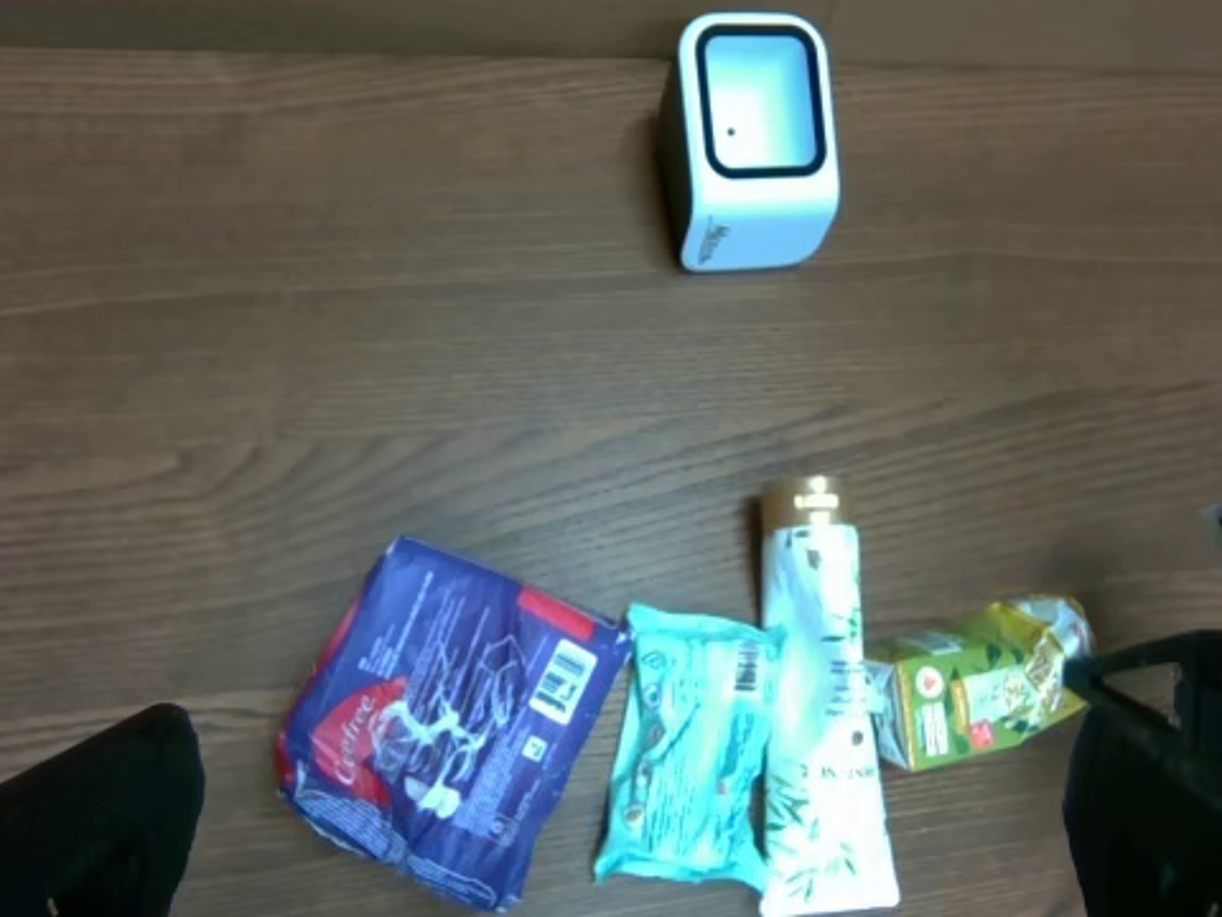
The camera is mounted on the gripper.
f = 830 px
A person faces the camera. To push the green tea packet at (968, 689) toward the teal packet at (686, 767), which way should they slide it, their right or left? right
Which side of the teal packet at (686, 767) needs a block so the green tea packet at (968, 689) can't slide sideways into it, left or right, from the camera's view? right
